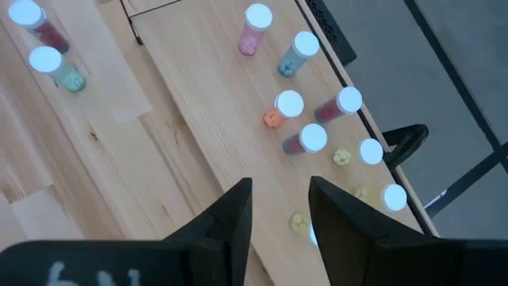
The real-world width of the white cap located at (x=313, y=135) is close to 1.1 in.
